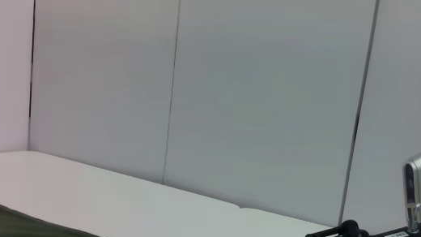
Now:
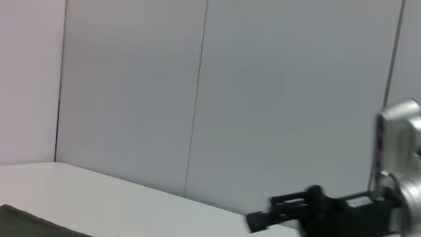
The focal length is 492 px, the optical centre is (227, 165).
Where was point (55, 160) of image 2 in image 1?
[29, 148]
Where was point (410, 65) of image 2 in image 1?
[387, 46]
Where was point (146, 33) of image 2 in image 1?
[119, 16]
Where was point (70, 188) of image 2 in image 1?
[45, 178]
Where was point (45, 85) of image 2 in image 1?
[16, 72]
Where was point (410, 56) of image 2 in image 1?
[387, 37]
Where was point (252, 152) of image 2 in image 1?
[231, 137]
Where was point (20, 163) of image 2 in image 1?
out of view
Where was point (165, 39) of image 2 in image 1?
[139, 22]
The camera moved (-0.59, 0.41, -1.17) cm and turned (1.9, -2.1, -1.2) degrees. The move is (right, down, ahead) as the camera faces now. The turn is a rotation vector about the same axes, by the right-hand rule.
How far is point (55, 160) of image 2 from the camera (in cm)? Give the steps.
Same point in image 1: (29, 148)
Lens distortion: small
With the camera's turn undone = (29, 148) rotated by (-1.9, 2.1, 1.2) degrees = (50, 161)
Disparity in x = 50 − 55 = -5 px, too small to triangulate
Estimated depth ≈ 121.7 cm
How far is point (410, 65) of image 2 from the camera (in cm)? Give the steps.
Same point in image 1: (387, 46)
Lens distortion: small
With the camera's turn undone = (387, 46) rotated by (-1.9, 2.1, 1.2) degrees = (408, 65)
Disparity in x = 408 − 410 = -2 px, too small to triangulate
Estimated depth ≈ 80.8 cm
